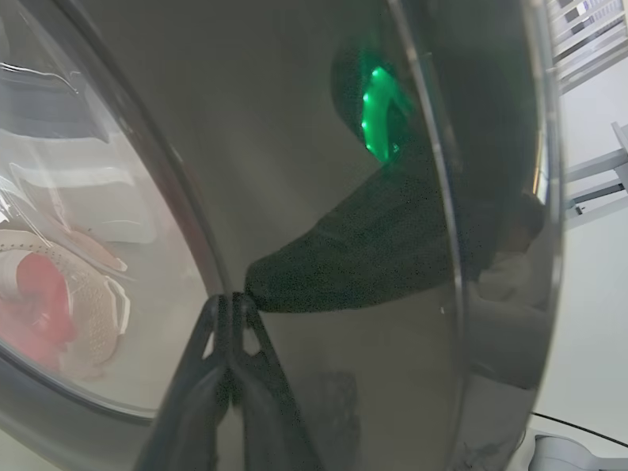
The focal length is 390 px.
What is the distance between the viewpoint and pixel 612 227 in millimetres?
1349

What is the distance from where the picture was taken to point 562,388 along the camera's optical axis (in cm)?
139.4

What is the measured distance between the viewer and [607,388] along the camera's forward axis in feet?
4.361

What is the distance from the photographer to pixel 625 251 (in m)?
1.324

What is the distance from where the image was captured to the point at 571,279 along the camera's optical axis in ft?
4.567

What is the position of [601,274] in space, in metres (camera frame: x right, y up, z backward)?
(0.890, -0.122, -1.353)

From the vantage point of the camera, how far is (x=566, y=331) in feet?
4.564

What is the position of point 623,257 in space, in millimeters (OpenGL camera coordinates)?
(935, -68, -1325)

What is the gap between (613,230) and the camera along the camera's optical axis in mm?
1349

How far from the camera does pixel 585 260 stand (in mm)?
1379

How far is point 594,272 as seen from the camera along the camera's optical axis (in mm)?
1364
